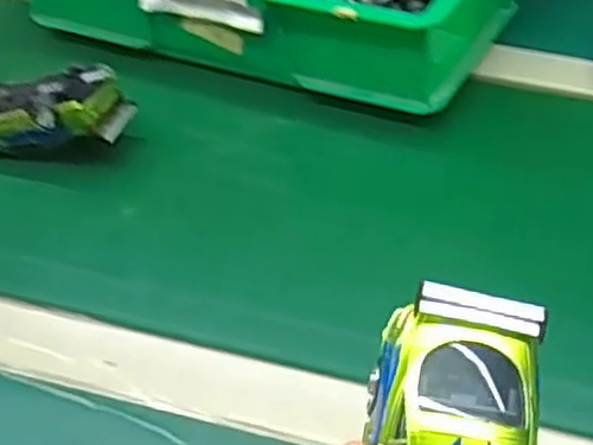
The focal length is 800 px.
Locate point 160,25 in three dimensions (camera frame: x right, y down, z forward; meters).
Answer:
(-0.092, -0.146, 0.669)

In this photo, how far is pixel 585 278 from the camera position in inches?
24.64

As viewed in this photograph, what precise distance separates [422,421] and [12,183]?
1.624 feet

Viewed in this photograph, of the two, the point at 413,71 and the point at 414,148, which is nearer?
the point at 413,71

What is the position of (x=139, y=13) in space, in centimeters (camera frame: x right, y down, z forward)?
(-10.7, -15.5, 67.6)

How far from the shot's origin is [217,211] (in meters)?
0.659

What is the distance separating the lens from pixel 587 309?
62.7cm

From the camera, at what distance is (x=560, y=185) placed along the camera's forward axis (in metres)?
0.625

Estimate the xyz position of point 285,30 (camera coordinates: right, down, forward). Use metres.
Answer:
(-0.002, -0.135, 0.606)

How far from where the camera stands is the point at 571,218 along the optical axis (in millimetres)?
626

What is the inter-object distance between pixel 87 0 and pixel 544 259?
40.5cm

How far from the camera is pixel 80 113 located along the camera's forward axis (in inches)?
22.52

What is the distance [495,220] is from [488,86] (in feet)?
0.356

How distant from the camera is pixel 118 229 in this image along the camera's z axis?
65.1cm

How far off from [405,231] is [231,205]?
0.444ft

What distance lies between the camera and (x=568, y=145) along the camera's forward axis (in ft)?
2.022

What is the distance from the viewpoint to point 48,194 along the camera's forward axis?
0.651m

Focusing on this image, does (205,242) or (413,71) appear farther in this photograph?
(205,242)

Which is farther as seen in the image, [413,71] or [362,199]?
[362,199]

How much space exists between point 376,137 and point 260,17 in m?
0.122

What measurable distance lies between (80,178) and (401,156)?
22.9 centimetres
